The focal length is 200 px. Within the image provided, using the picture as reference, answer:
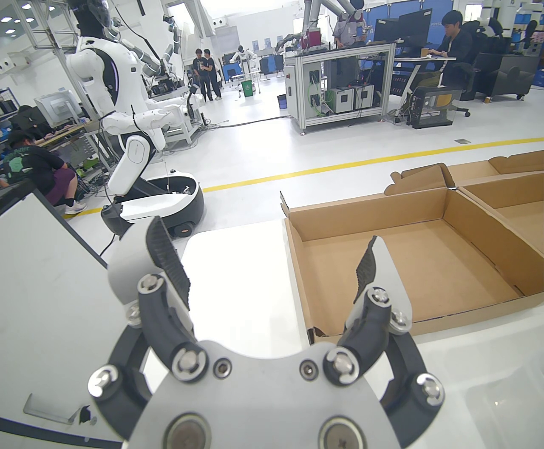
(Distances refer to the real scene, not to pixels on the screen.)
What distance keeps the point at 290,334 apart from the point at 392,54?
11.283ft

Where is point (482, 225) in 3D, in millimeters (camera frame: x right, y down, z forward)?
(354, -3, 308)

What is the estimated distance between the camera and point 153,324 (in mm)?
72

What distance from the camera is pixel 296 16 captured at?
4314 mm

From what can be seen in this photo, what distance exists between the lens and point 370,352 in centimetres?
6.6

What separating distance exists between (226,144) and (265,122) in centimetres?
102.8

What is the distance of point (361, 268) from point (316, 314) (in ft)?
0.563

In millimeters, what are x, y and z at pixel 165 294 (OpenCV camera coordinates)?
(-40, 27, 81)

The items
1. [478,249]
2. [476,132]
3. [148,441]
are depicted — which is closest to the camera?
[148,441]

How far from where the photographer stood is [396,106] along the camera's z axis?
287.1 cm

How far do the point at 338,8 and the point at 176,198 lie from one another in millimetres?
3273

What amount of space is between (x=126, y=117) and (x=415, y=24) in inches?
121.98

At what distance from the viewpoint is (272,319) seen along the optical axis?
0.316 m

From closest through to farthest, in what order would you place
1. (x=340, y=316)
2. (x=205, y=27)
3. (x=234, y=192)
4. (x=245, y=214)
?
(x=340, y=316) < (x=245, y=214) < (x=234, y=192) < (x=205, y=27)

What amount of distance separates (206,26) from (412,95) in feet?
16.333

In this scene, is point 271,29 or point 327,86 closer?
point 327,86

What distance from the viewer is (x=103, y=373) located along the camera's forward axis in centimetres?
6.3

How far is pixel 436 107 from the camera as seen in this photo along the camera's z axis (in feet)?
7.653

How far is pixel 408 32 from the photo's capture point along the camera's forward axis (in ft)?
7.037

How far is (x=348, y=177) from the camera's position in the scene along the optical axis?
1876 millimetres

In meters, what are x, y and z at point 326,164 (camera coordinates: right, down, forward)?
(0.648, -0.665, 2.140)

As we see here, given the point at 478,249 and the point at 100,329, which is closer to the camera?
the point at 478,249
